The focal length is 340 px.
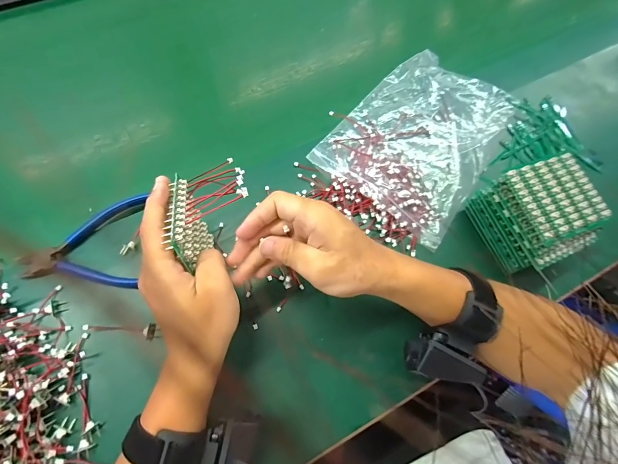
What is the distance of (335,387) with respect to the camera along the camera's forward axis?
1.059 feet

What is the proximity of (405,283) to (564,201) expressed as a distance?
0.19 metres

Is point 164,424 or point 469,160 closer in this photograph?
point 164,424

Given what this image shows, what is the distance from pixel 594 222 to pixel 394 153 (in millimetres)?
208

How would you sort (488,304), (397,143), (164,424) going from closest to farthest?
(164,424), (488,304), (397,143)

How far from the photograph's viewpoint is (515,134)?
0.43 metres

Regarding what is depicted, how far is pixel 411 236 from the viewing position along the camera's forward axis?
37.2 cm

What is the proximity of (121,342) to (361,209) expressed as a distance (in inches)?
11.14

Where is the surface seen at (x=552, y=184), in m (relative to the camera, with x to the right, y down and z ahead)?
(0.243, -0.047, 0.334)

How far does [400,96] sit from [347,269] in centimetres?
28.8

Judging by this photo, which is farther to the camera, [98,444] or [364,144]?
[364,144]

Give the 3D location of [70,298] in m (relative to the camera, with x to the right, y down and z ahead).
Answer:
(-0.237, 0.066, 0.336)

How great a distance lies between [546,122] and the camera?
1.450 ft

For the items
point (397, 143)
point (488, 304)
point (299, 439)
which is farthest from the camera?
point (397, 143)

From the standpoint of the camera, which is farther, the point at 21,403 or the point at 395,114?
the point at 395,114

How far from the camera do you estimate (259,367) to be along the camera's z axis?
0.32 metres

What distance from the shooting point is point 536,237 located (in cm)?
32.2

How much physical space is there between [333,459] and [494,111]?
0.52m

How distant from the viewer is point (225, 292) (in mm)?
260

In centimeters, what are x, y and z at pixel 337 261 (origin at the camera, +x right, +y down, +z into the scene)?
(2.2, 2.2, 25.4)

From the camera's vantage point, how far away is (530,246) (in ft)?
1.07

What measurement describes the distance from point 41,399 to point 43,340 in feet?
0.18

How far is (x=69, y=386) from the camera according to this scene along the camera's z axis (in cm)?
30.1
